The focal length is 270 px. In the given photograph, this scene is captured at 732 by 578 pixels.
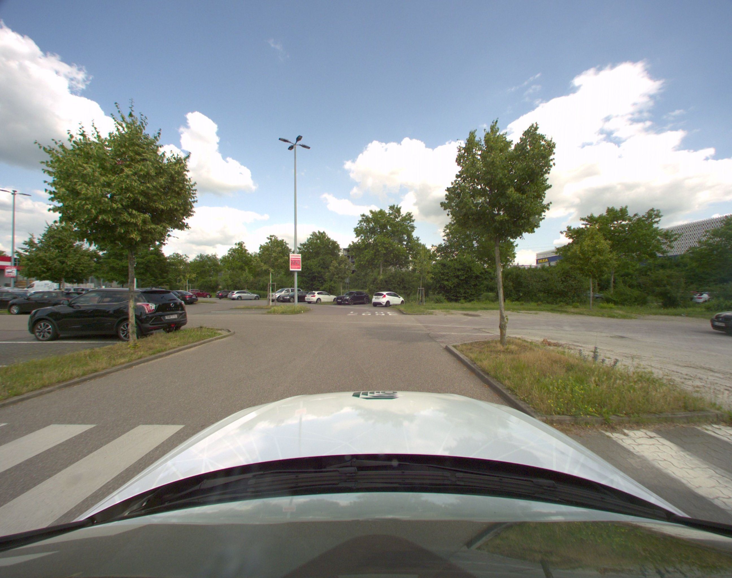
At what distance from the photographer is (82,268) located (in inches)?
813

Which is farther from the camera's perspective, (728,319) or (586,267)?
(586,267)

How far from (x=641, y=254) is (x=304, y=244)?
47.9m

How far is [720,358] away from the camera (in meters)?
6.15

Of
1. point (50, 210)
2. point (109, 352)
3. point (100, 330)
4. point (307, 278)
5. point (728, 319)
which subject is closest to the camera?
point (50, 210)

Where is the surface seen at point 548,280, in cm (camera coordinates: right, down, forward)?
(1747, -68, 2698)

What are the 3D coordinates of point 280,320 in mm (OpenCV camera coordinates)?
(-4366, 1563, 13176)

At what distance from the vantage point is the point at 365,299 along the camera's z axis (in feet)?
101

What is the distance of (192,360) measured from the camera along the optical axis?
5.91 meters

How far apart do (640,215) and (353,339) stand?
36189 mm

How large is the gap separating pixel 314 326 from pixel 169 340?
471 cm

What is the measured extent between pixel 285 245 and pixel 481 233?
61.6 metres

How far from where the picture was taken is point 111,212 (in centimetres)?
543

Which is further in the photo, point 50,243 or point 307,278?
point 307,278

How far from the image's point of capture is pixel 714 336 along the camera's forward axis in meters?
9.51

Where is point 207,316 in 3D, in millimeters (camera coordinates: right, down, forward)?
(-9180, 1618, 15384)

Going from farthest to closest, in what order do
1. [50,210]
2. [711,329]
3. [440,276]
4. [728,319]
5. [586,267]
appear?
[440,276] → [586,267] → [711,329] → [728,319] → [50,210]

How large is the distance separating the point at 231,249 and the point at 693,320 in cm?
7992

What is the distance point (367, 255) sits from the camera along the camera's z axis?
144ft

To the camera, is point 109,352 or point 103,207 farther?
point 109,352

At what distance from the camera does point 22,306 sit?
16.9 m

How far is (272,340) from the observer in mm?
8104

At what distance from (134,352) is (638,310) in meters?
26.5
